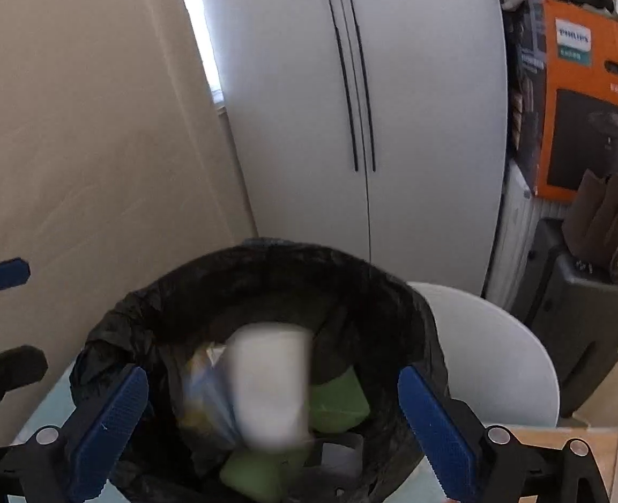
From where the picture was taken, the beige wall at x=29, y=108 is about 359 mm away.
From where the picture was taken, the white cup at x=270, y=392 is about 233 mm away.
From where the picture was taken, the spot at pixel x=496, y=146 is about 923 mm away.
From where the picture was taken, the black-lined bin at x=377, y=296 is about 252 mm away.
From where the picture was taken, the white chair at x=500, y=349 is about 333 mm away.
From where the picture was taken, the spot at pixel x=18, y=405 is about 336 mm away.
